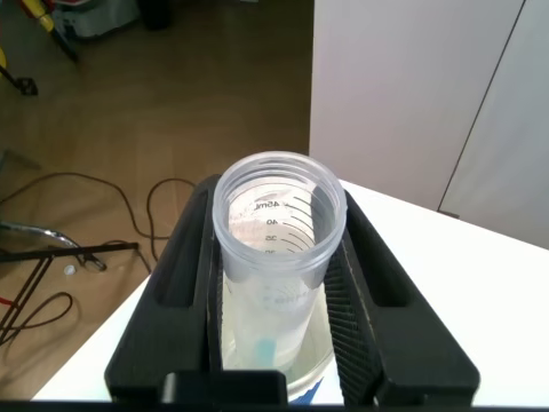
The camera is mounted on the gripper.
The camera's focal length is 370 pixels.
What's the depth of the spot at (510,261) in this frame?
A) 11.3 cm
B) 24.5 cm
B

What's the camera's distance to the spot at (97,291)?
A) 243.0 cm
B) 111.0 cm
B

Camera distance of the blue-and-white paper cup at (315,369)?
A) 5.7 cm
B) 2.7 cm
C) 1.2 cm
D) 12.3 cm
D

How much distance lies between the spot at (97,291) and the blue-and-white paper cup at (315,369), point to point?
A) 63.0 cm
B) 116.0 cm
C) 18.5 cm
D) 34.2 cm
B

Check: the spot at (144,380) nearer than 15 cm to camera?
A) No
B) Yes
B

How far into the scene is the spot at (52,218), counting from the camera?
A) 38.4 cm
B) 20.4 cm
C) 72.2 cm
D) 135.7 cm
D

